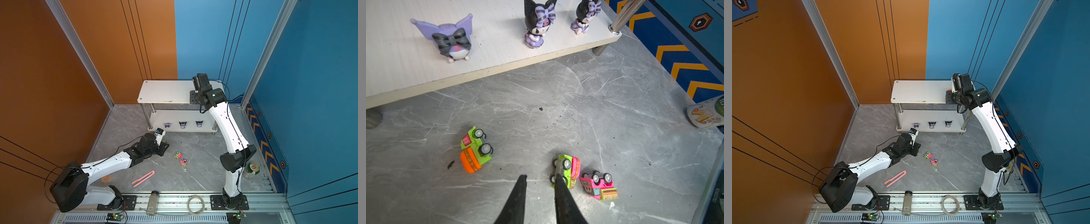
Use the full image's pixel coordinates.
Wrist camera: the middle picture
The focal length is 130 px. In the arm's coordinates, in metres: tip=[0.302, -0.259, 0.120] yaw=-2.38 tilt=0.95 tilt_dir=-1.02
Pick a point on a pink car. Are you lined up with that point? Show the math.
Pink car: pixel (598, 184)
Going straight down, the gripper lands at: (519, 179)
Gap right in the picture ≈ 0.116 m
Gap up in the picture ≈ -0.009 m
Picture right, in the arm's axes = (cos(yaw), sin(yaw)) = (cos(-2.38), sin(-2.38)) = (-0.724, -0.690)
Picture up, in the arm's axes = (-sin(yaw), cos(yaw)) = (0.690, -0.724)
Move = gap right · picture right + gap up · picture up = 0.116 · (-0.724, -0.690) + (-0.009) · (0.690, -0.724) = (-0.090, -0.074) m
Goal = tip + move = (0.302, -0.259) + (-0.090, -0.074) = (0.212, -0.333) m
Length of the move = √((-0.090)² + (-0.074)²) = 0.117 m
Lined up (within 0.02 m)? 0.117 ≥ 0.02, so no
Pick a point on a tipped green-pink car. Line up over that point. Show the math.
Tipped green-pink car: pixel (566, 170)
Going straight down, the gripper lands at: (519, 179)
Gap right in the picture ≈ 0.065 m
Gap up in the picture ≈ 0.010 m
Picture right, in the arm's axes = (cos(yaw), sin(yaw)) = (cos(-2.38), sin(-2.38)) = (-0.724, -0.690)
Picture up, in the arm's axes = (-sin(yaw), cos(yaw)) = (0.690, -0.724)
Move = gap right · picture right + gap up · picture up = 0.065 · (-0.724, -0.690) + 0.010 · (0.690, -0.724) = (-0.040, -0.052) m
Goal = tip + move = (0.302, -0.259) + (-0.040, -0.052) = (0.262, -0.311) m
Length of the move = √((-0.040)² + (-0.052)²) = 0.066 m
Lined up already (within 0.02 m)? 0.066 ≥ 0.02, so no
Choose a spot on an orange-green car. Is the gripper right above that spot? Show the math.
Orange-green car: pixel (475, 150)
Going straight down, the gripper lands at: (519, 179)
Gap right in the picture ≈ -0.062 m
Gap up in the picture ≈ 0.032 m
Picture right, in the arm's axes = (cos(yaw), sin(yaw)) = (cos(-2.38), sin(-2.38)) = (-0.724, -0.690)
Picture up, in the arm's axes = (-sin(yaw), cos(yaw)) = (0.690, -0.724)
Move = gap right · picture right + gap up · picture up = -0.062 · (-0.724, -0.690) + 0.032 · (0.690, -0.724) = (0.067, 0.020) m
Goal = tip + move = (0.302, -0.259) + (0.067, 0.020) = (0.369, -0.239) m
Length of the move = √(0.067² + 0.020²) = 0.070 m
Lined up (within 0.02 m)? 0.070 ≥ 0.02, so no
